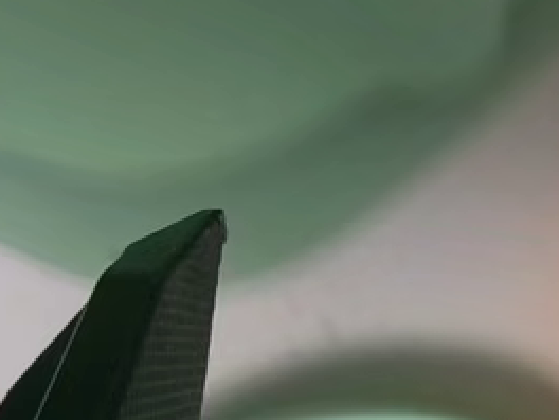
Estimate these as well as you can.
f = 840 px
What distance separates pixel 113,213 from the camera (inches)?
8.4 in

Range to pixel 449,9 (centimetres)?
20.1 cm

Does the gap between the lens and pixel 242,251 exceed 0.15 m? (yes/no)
yes

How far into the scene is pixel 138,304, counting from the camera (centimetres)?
10.1 cm

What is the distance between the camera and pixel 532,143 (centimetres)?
21.4 cm

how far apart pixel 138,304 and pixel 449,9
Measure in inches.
5.1 in

